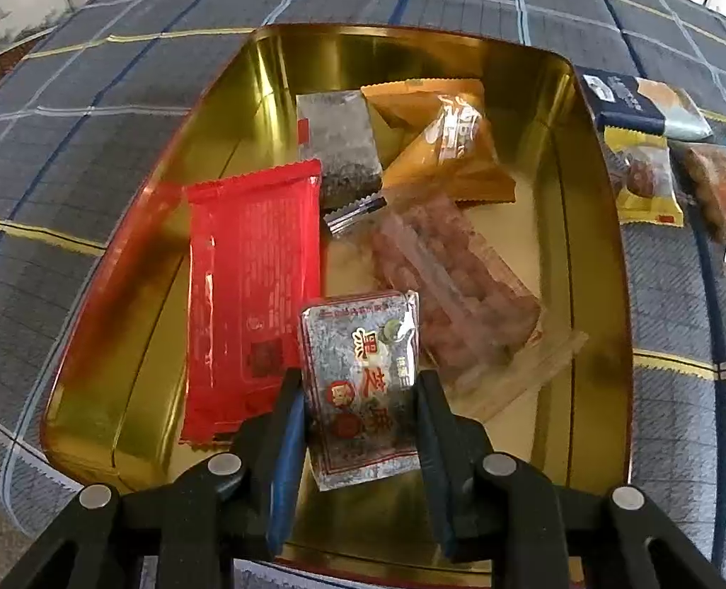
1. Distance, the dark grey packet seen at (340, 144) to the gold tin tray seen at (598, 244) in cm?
11.8 centimeters or so.
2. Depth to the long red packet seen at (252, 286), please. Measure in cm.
Roughly 16.3 centimeters from the viewpoint.
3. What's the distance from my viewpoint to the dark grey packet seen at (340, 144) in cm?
The camera is 18.6 centimeters from the dark grey packet seen at (340, 144).
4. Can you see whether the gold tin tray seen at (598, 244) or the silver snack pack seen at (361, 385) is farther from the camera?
It's the gold tin tray.
